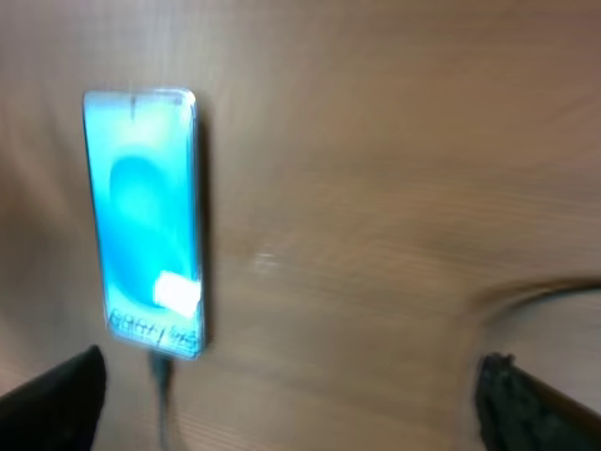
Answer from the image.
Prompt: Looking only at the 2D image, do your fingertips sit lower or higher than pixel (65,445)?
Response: higher

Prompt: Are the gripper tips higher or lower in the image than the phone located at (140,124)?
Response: lower

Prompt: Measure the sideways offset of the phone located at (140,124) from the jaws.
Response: left 0.080 meters

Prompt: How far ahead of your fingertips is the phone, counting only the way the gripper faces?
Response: 0.142 meters

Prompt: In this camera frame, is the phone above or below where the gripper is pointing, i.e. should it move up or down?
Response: up

